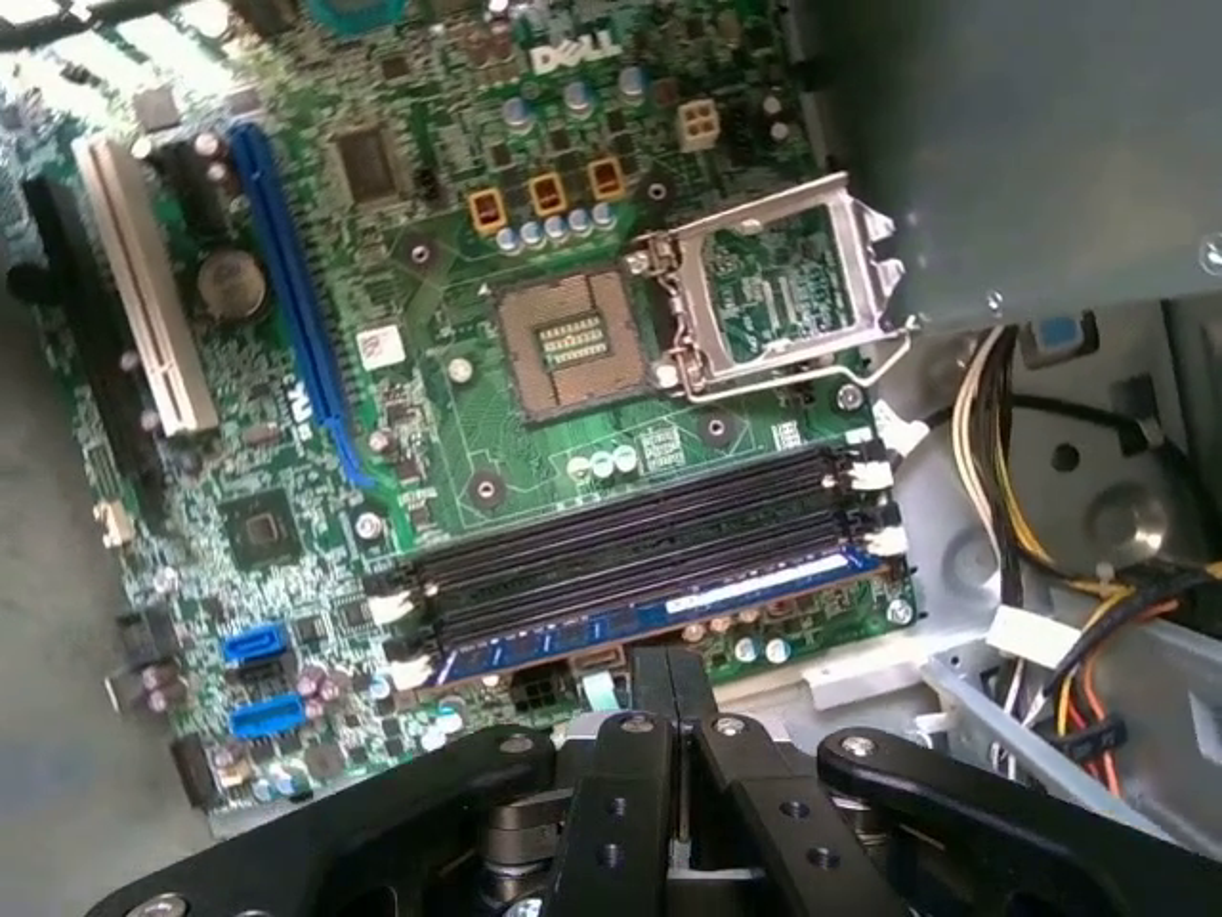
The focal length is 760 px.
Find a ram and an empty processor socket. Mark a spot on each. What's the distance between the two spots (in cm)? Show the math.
Ram: at (650, 608), depth ≈ 22.8 cm
Empty processor socket: at (573, 342), depth ≈ 23.5 cm
Offset in the image plane ≈ 8.4 cm
Depth offset = 23.5 − 22.8 = 0.7 cm
Total distance = √(offset in the image plane² + depth offset²) = √(8.4² + 0.7²) = 8.4 cm
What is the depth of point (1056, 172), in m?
0.141
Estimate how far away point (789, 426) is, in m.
0.240
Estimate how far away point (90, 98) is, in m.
0.223
